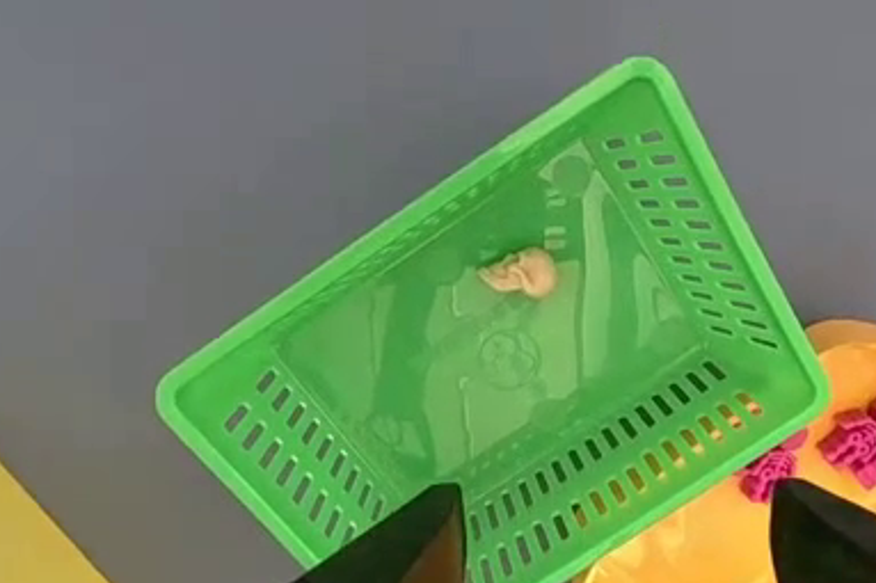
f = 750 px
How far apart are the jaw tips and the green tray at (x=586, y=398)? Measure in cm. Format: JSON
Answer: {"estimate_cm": 15.4}
